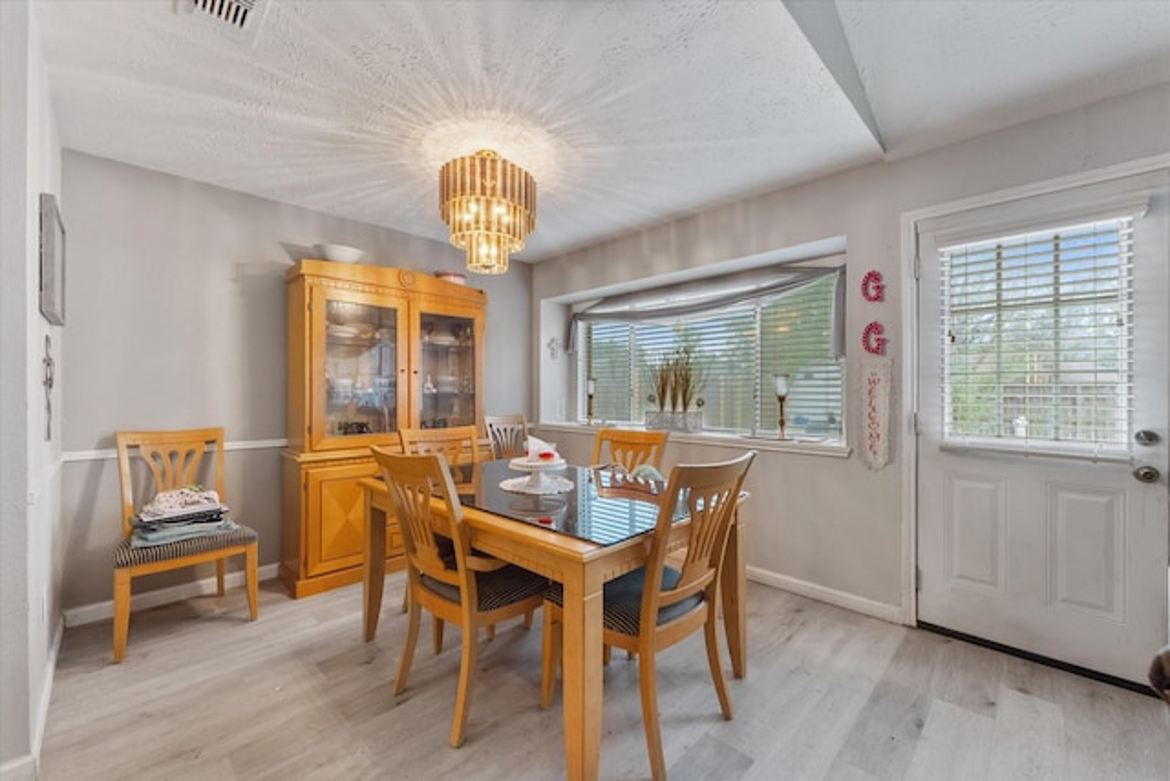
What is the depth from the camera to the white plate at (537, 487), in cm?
203.3
